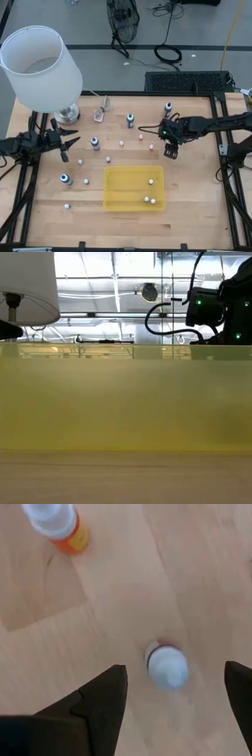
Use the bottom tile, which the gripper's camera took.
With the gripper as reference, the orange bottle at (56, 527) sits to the left.
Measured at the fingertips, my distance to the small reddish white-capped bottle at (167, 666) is 16 mm.
